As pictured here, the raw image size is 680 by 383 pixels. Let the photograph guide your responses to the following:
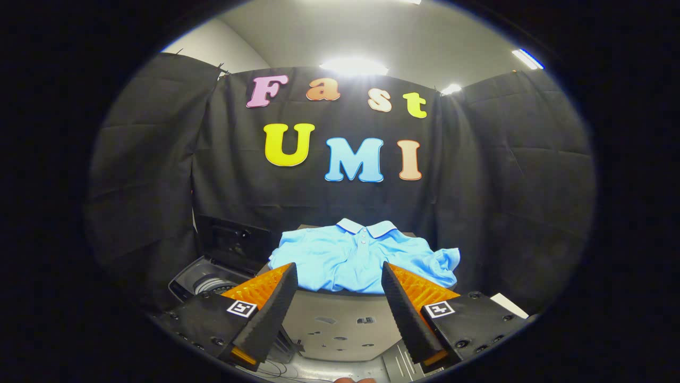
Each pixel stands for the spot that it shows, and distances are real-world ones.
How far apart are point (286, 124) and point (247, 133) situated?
263 millimetres

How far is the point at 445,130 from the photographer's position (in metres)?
1.081

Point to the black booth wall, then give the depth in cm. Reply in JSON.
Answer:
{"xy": [478, 186], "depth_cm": 81.1}

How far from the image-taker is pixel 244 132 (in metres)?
0.899

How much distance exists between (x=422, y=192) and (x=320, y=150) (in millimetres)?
765

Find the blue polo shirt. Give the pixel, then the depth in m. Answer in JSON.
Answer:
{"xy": [356, 255], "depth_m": 0.359}

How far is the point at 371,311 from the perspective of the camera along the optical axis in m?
0.287

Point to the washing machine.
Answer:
[199, 279]

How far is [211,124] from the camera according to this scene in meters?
0.781

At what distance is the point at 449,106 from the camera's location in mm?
1014

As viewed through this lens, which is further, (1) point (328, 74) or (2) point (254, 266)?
(1) point (328, 74)

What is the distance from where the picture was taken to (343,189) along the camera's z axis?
108.4 cm

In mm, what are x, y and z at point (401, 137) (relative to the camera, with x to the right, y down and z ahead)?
(388, -487, 1095)

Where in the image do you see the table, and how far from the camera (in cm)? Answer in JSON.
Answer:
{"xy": [340, 319], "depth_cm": 29.0}

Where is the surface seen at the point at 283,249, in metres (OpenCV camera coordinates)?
(-0.130, 0.123, 0.337)

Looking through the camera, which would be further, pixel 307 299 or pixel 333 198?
pixel 333 198

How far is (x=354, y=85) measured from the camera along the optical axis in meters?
1.006

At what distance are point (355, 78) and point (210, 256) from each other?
5.041ft

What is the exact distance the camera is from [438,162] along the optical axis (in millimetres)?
1113

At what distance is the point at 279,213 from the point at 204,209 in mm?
516

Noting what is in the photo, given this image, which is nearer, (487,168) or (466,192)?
(487,168)
